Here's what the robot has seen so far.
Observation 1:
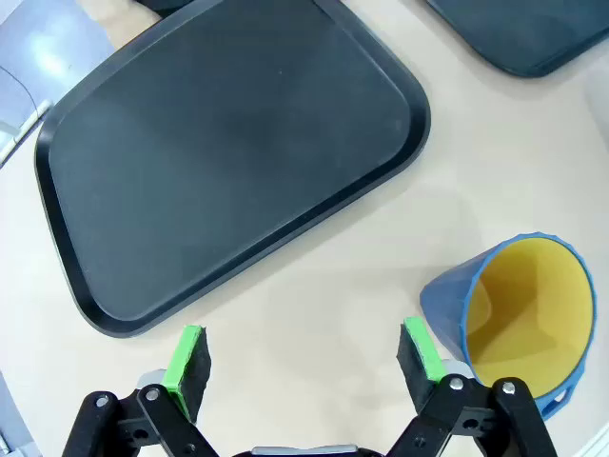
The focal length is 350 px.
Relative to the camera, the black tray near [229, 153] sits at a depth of 268 mm.
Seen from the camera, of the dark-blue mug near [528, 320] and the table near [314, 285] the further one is the table.
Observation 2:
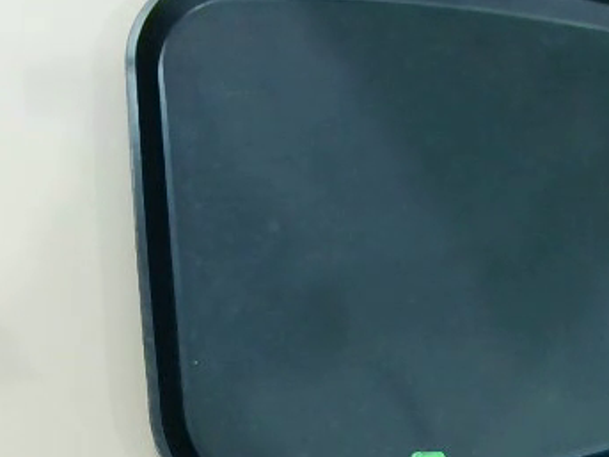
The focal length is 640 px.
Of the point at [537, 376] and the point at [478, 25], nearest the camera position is the point at [537, 376].
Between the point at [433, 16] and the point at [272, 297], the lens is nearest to the point at [272, 297].
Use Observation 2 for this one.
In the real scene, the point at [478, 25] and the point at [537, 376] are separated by 186 mm, point to point.
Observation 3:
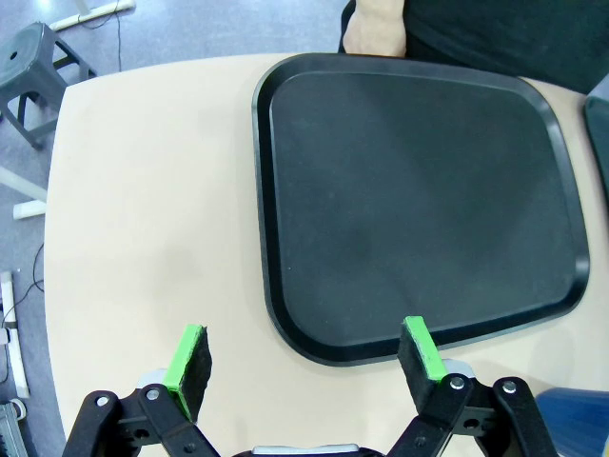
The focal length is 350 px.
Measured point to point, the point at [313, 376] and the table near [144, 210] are 186 mm apart.
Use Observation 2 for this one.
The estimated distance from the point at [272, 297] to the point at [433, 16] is 177 mm.
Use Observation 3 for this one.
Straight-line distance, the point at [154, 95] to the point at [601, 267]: 519 mm.
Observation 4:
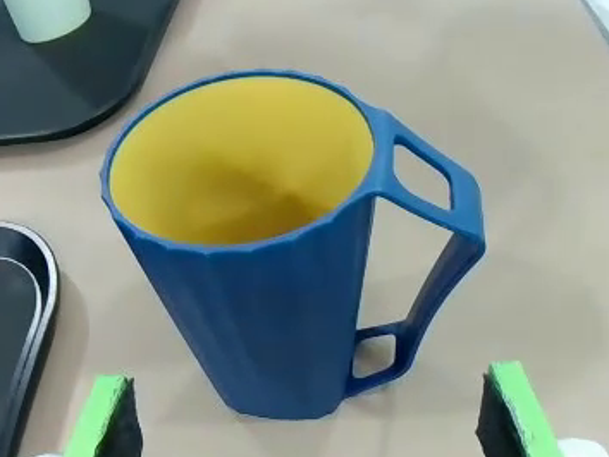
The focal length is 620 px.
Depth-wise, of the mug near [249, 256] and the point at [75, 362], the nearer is the mug near [249, 256].
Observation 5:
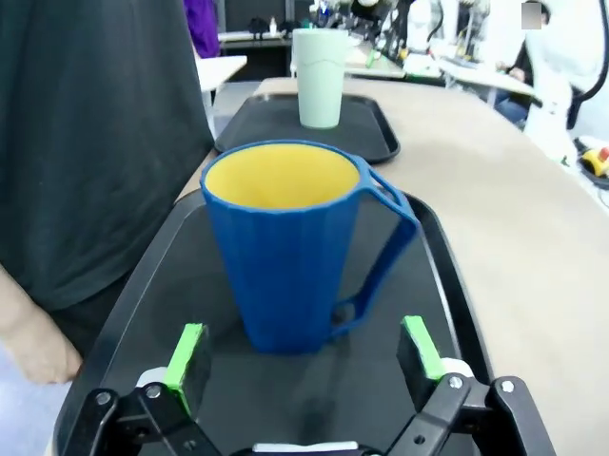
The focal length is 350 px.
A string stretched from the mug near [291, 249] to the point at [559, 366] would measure 219 mm.
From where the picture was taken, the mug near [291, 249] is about 145 mm away.
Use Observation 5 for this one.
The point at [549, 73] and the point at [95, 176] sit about 991 mm from each other.
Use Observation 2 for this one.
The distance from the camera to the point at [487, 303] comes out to 290 mm.
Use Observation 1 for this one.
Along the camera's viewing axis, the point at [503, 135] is 250 mm out.
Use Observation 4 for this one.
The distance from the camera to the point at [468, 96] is 367 mm.
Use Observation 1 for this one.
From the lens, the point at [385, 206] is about 253 mm away.
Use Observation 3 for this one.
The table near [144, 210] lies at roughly 256 mm from the camera.
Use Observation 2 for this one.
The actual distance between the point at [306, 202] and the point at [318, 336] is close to 59 mm.
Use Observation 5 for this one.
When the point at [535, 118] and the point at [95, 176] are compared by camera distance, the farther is the point at [535, 118].
